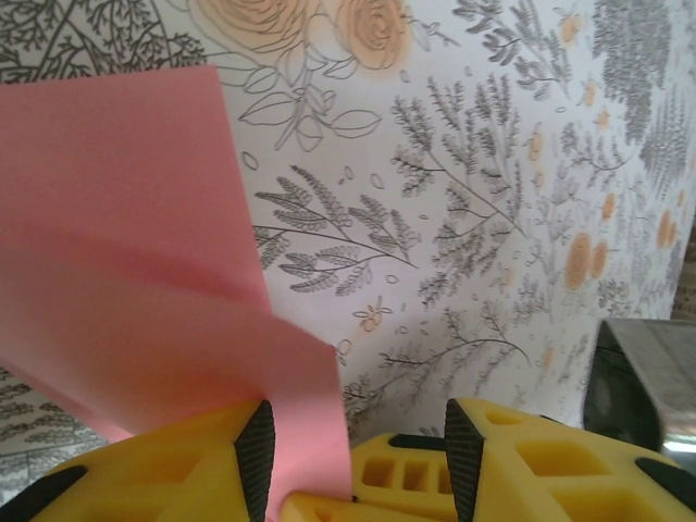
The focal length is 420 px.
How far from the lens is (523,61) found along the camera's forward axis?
192 mm

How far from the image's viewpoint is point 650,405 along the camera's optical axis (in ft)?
0.30

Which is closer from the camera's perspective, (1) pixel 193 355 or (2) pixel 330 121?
(1) pixel 193 355

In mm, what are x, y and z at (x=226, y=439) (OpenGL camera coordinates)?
(-21, -30, -71)

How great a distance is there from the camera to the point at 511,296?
226mm

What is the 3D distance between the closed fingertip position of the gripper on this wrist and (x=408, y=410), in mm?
95

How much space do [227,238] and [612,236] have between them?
31.4 centimetres

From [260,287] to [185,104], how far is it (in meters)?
0.05

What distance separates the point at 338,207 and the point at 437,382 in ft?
0.34

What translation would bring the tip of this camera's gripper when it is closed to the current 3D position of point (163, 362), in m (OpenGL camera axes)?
(-0.045, 0.011, -0.004)

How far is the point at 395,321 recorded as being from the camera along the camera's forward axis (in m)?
0.16

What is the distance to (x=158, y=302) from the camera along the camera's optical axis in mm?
95

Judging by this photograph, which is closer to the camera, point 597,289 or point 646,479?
point 646,479

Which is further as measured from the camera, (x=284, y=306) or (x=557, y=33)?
(x=557, y=33)

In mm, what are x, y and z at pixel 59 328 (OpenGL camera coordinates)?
(-59, -14, -85)

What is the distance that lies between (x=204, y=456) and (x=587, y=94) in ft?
0.89

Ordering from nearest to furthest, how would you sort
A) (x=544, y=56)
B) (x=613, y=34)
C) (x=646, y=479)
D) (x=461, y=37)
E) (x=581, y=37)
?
1. (x=646, y=479)
2. (x=461, y=37)
3. (x=544, y=56)
4. (x=581, y=37)
5. (x=613, y=34)

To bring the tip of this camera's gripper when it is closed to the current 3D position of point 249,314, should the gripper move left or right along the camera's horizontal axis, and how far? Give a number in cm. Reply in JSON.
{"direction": "left", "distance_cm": 3.0}

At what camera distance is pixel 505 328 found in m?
0.23

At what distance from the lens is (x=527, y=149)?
0.687 feet

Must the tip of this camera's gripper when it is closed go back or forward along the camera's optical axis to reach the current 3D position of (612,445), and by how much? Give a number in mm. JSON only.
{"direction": "back", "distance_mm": 27}

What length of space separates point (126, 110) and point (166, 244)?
0.098 feet

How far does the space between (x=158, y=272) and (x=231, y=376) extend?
3.3 cm

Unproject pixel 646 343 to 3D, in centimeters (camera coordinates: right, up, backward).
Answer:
(7.4, -2.1, -10.6)

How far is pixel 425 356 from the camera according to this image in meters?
0.18

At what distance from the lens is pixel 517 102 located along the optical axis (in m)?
0.20

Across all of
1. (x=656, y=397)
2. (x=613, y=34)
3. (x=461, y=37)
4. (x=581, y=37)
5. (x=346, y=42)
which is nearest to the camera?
(x=656, y=397)
